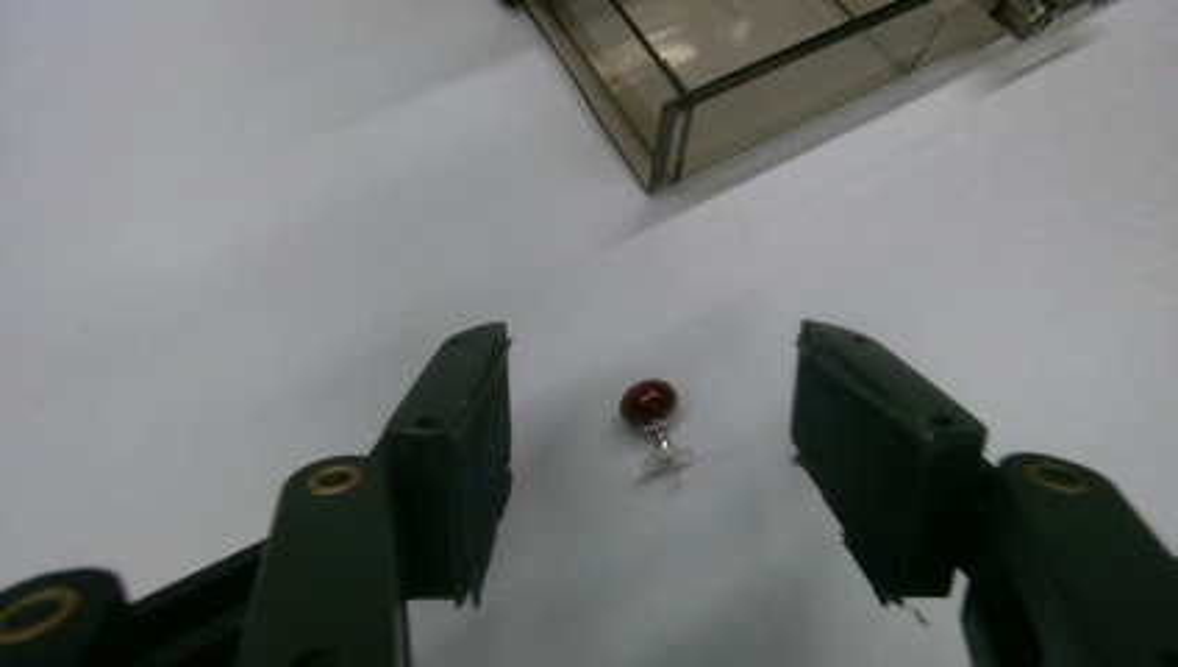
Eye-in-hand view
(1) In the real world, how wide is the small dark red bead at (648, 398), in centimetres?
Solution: 1.0 centimetres.
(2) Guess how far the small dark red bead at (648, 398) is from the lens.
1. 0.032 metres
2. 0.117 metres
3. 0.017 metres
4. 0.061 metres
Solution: 2
